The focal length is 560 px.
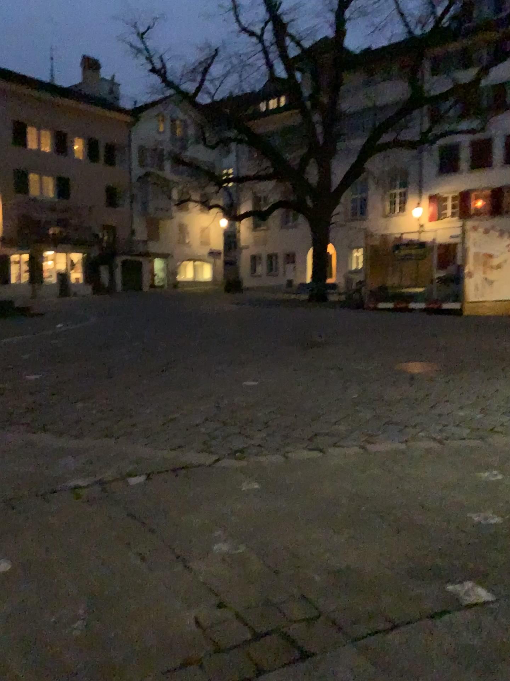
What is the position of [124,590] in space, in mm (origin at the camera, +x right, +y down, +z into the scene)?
(-338, 674, 1479)

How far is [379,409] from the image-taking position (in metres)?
3.72

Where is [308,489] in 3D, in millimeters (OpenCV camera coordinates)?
(216, 623, 2248)

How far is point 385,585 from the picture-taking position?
4.93 ft

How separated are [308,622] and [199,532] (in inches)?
24.1

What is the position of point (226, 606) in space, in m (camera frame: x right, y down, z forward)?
(-0.07, 0.67, 1.39)

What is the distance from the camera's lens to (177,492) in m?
2.25

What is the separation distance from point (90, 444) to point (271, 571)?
5.57 ft

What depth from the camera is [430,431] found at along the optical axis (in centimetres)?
314

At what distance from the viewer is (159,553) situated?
1695mm

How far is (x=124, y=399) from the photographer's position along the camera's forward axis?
4121mm

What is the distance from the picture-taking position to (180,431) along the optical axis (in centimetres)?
329

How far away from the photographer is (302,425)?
3365 mm

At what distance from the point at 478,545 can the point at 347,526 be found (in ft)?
1.32

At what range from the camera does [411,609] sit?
139cm

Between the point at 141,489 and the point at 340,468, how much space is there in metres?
0.88

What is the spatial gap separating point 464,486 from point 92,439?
193cm

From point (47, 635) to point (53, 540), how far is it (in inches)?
21.8
